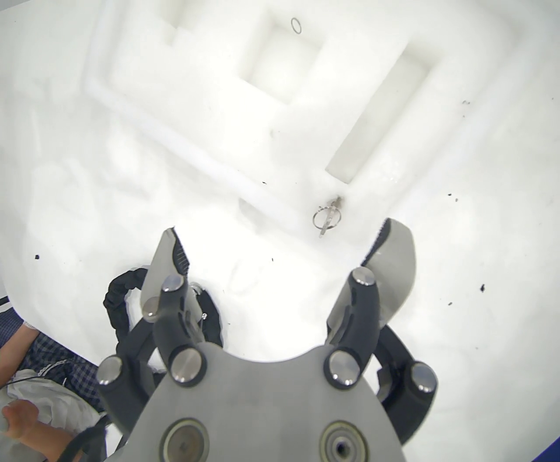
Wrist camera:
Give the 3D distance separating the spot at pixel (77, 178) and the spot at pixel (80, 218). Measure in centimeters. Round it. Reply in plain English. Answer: I get 6 centimetres.
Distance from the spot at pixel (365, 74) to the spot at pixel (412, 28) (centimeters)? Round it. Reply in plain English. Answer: Close to 4 centimetres.
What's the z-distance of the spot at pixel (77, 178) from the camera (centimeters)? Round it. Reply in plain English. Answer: Its depth is about 27 centimetres.
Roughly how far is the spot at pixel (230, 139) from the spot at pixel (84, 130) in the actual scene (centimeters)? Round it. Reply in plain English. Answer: Best guess: 22 centimetres.
